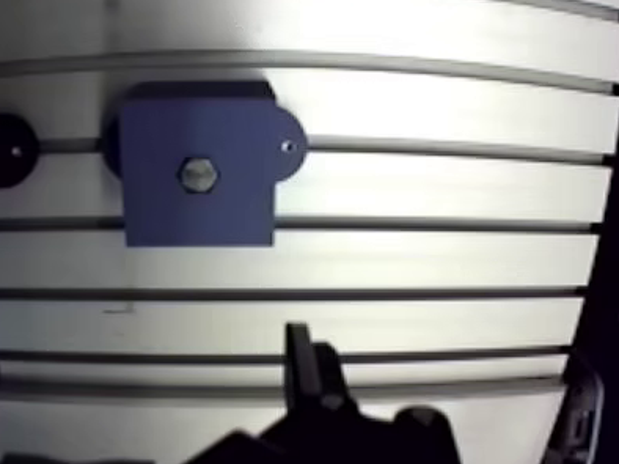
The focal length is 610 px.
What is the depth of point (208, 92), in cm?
29.1
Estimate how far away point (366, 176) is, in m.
0.358
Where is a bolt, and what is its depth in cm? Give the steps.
Location: (197, 175)
Endpoints: (178, 175), (219, 175)
Size in the image = 219 - 178 = 41 px
True size ~ 2.0 cm
Depth = focal length * true size / size in the image = 610 * 2.0 / 41 = 29.8 cm
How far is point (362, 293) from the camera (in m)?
0.398
